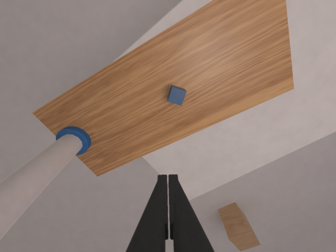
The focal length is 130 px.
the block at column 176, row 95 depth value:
32 cm.
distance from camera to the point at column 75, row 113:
37 cm.
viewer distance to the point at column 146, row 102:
36 cm.
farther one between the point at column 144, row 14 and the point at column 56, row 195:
The point at column 56, row 195.
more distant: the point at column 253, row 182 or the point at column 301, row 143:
The point at column 253, row 182.
